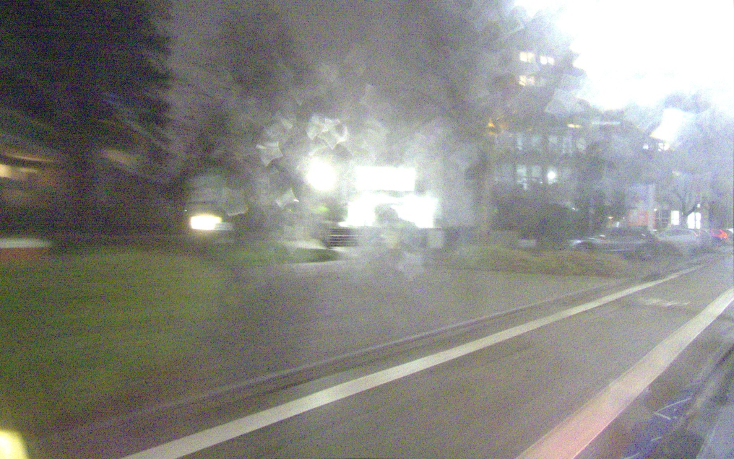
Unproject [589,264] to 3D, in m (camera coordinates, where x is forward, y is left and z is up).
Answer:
(11.93, -7.15, -1.18)

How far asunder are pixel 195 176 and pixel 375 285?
8.64m

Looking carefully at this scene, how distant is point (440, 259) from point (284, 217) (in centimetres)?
2281

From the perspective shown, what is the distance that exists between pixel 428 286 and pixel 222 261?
22.1 feet

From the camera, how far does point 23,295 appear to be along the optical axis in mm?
3812

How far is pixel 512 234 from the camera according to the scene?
72.8 ft

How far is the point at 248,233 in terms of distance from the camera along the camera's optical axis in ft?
89.0

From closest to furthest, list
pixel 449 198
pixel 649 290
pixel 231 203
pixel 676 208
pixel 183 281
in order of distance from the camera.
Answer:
pixel 183 281, pixel 649 290, pixel 231 203, pixel 449 198, pixel 676 208

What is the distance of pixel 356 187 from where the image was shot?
4673 cm

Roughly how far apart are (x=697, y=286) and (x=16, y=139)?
23520mm

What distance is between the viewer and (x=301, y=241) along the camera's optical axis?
2268 centimetres

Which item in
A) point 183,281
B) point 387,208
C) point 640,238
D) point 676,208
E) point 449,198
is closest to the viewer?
point 183,281

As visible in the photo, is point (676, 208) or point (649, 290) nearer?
point (649, 290)

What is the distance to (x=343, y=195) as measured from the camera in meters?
55.6

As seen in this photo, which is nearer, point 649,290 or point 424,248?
point 649,290

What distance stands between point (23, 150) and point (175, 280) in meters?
16.2

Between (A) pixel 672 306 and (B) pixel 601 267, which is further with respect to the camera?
(B) pixel 601 267

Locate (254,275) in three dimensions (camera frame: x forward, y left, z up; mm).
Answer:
(9644, 2737, -1222)

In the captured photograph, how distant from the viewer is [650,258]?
17844 millimetres

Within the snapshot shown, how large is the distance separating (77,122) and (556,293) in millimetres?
15667

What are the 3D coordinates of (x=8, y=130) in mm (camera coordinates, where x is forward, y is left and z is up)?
(14672, 13670, 3530)

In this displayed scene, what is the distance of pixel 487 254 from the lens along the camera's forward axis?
1227 cm

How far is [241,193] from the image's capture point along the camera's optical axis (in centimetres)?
2012
